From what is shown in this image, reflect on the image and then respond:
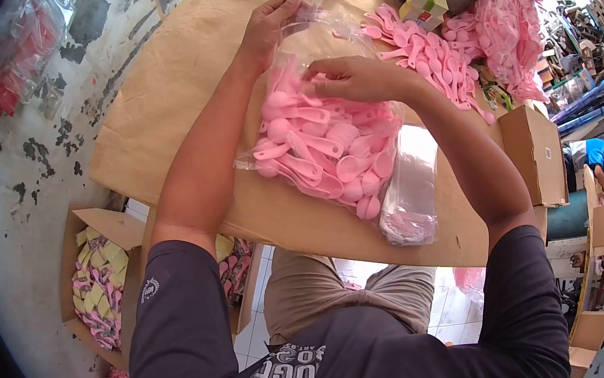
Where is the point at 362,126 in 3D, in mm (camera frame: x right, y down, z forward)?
(91, -95, 342)

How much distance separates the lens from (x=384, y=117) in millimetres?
341

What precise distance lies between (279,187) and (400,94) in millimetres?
213

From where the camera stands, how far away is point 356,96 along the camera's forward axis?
0.269 metres

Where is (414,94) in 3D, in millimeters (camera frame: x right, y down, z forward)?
(130, -111, 240)

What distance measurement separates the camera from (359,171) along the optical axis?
323 millimetres

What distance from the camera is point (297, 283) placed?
55.2 cm

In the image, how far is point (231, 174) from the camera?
0.315m

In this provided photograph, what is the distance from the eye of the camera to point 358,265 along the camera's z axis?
1.270 meters

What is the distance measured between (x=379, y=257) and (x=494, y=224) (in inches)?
7.68

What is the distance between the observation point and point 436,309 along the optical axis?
1.305 metres

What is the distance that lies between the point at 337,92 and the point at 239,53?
0.518 feet

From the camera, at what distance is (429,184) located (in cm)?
36.4

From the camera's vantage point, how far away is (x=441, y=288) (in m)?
1.316

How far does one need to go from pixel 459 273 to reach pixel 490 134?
506 millimetres

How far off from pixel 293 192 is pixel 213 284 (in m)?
0.176

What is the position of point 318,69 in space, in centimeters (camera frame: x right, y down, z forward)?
(2.1, -17.0, 30.8)
